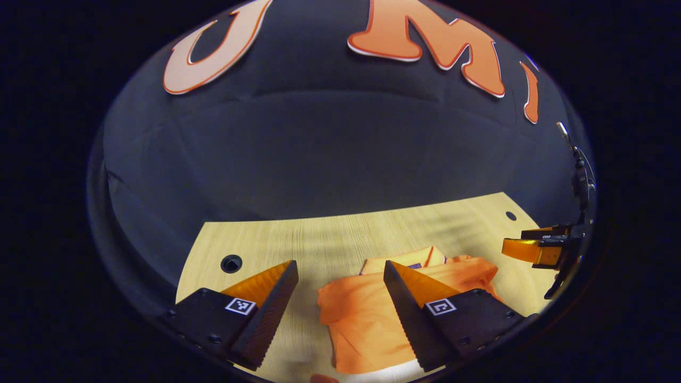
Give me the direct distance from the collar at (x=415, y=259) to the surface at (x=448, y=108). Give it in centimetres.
around 35.6 cm

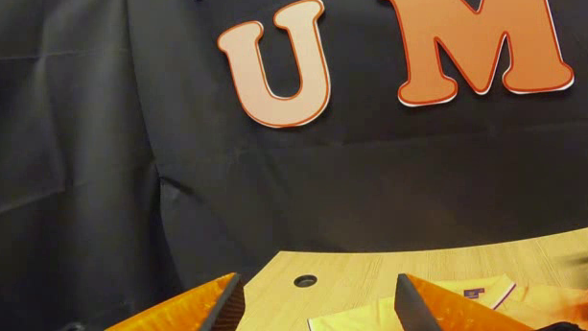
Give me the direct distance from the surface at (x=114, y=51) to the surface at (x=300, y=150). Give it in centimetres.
around 77.0 cm

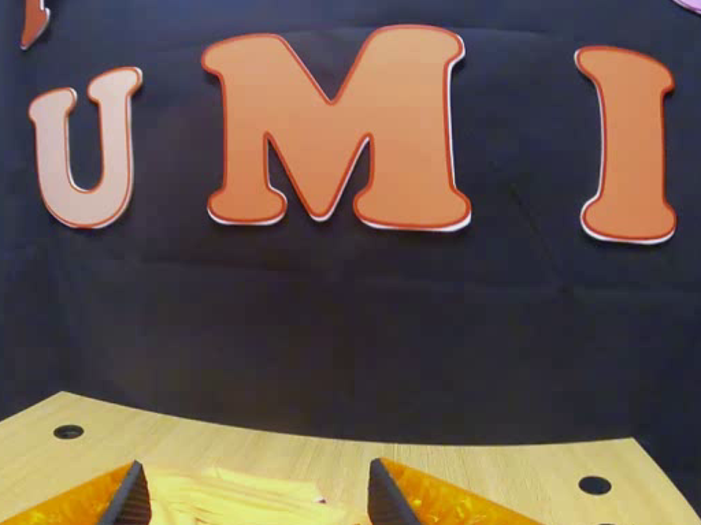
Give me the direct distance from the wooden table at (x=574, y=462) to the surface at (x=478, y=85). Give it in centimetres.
around 58.8 cm

